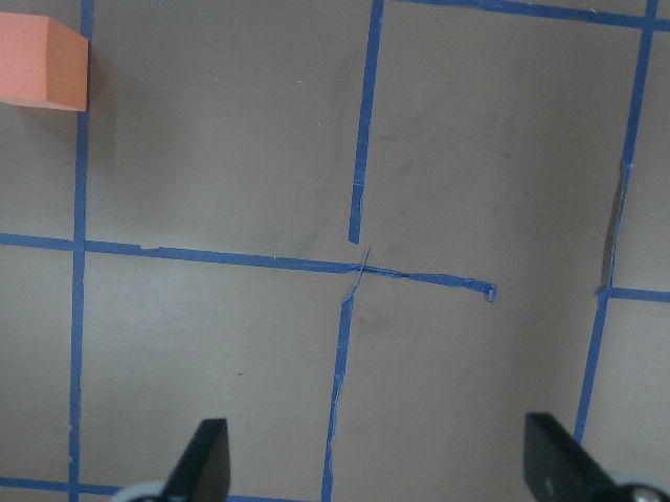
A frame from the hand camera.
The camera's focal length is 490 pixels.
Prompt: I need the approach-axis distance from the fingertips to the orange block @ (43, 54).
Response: 21.2 cm.

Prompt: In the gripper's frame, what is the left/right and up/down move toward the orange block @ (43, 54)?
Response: Shift 23.0 cm left and 18.2 cm up.

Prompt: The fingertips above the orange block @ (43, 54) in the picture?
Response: No.

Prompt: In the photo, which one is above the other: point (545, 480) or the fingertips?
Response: The fingertips appear above point (545, 480) in the photo.

